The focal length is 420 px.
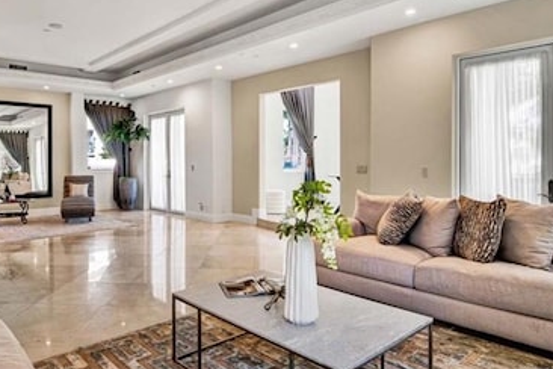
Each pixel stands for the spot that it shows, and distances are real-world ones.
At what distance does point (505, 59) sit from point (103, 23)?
4672mm

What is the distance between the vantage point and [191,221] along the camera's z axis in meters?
7.93

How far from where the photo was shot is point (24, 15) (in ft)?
15.3

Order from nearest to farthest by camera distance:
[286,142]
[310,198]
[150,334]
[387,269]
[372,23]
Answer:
[310,198]
[150,334]
[387,269]
[372,23]
[286,142]

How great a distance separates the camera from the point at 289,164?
9243 millimetres

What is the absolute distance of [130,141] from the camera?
9427 millimetres

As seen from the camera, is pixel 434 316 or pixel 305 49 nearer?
pixel 434 316

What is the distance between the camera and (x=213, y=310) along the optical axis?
2.39 metres

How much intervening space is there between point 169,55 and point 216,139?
179 centimetres

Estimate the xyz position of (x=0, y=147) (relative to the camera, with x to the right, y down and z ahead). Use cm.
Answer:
(-560, -74, 769)

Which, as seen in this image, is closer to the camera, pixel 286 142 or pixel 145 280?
pixel 145 280

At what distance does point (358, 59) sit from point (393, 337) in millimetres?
4624

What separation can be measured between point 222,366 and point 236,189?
18.1 feet

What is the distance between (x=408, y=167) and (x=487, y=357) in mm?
2586

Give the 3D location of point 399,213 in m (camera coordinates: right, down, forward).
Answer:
(1.03, 0.23, 3.91)

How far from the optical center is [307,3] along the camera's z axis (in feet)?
15.9

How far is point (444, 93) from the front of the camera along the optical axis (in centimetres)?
488

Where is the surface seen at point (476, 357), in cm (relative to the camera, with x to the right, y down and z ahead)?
(122, 107, 301)

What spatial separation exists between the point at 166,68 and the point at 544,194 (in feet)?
18.1

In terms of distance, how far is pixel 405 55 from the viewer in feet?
16.7

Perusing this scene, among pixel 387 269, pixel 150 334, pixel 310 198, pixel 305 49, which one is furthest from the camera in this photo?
pixel 305 49

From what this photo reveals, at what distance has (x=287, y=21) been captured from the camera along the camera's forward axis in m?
4.95

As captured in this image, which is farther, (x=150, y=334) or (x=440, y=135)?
(x=440, y=135)
